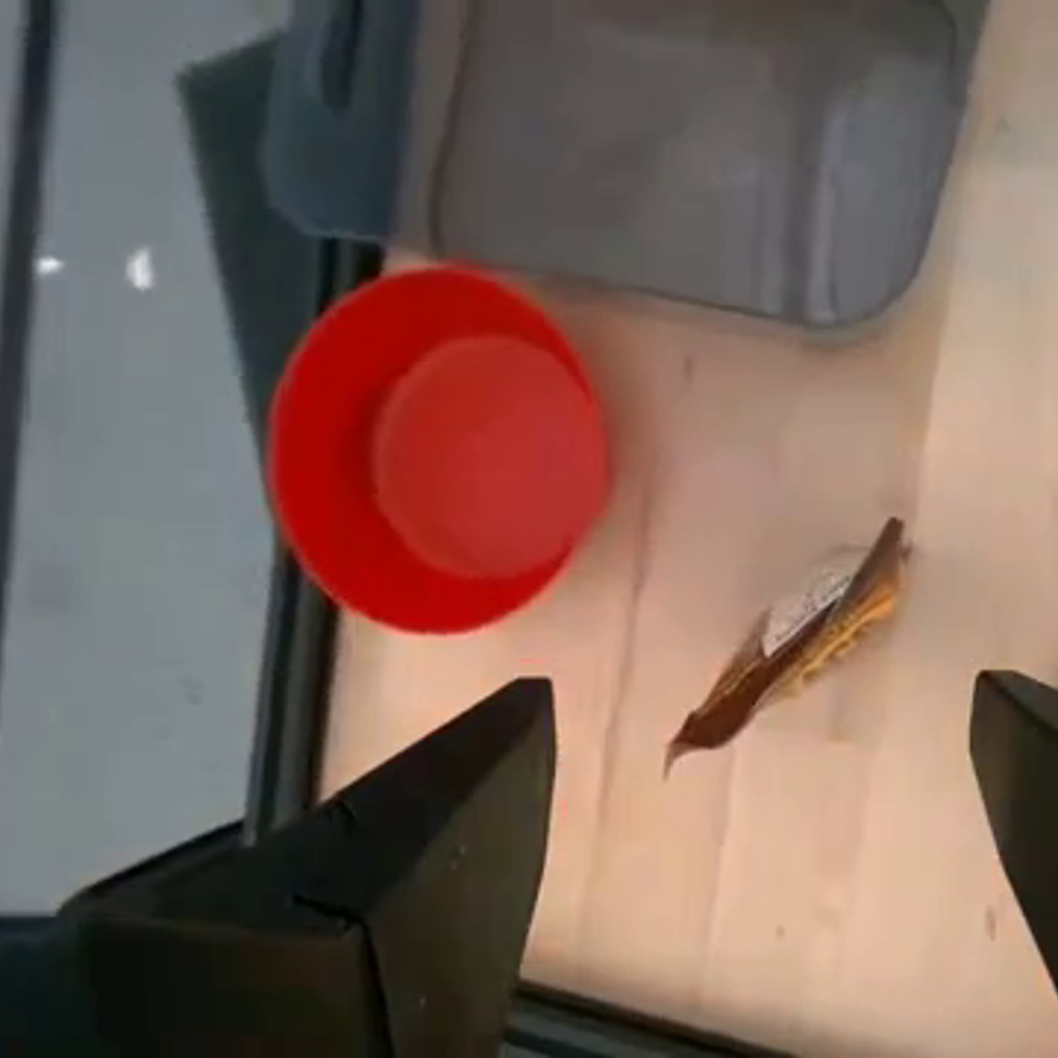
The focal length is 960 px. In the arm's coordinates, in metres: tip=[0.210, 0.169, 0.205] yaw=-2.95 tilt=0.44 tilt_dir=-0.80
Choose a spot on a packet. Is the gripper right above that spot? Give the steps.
Packet: pixel (803, 624)
Going straight down, the gripper lands at: (861, 605)
Error right in the picture ≈ -0.017 m
Error up in the picture ≈ -0.006 m
Picture right, in the arm's axes = (cos(yaw), sin(yaw)) = (cos(-2.95), sin(-2.95)) = (-0.982, -0.190)
Picture up, in the arm's axes = (-sin(yaw), cos(yaw)) = (0.190, -0.982)
Move = error right × picture right + error up × picture up = -0.017 × (-0.982, -0.190) + (-0.006) × (0.190, -0.982) = (0.016, 0.009) m
Goal = tip + move = (0.210, 0.169) + (0.016, 0.009) = (0.226, 0.178) m
Distance to move = √(0.016² + 0.009²) = 0.018 m
Lined up (within 0.02 m)? 0.018 < 0.02, so yes
